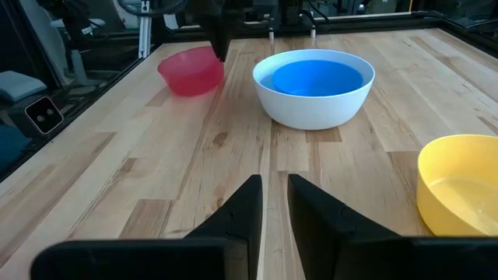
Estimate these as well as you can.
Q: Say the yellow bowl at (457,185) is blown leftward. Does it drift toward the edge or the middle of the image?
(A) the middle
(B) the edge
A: A
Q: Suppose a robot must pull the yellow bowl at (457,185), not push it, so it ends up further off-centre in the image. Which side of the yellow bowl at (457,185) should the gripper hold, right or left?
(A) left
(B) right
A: B
